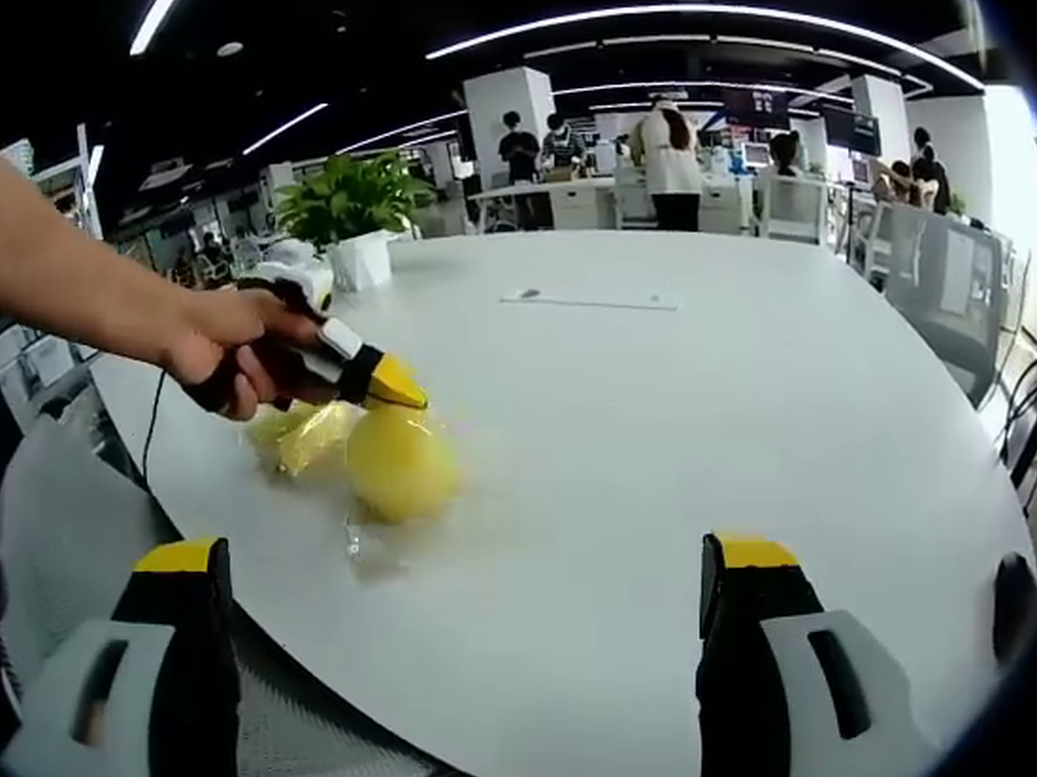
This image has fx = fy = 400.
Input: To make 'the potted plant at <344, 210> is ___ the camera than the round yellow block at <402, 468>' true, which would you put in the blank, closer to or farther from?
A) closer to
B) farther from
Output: B)
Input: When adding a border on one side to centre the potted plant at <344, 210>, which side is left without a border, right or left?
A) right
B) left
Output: A)
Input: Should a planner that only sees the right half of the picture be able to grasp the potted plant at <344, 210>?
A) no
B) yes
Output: A)
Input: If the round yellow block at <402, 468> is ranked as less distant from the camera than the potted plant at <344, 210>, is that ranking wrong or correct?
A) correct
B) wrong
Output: A)
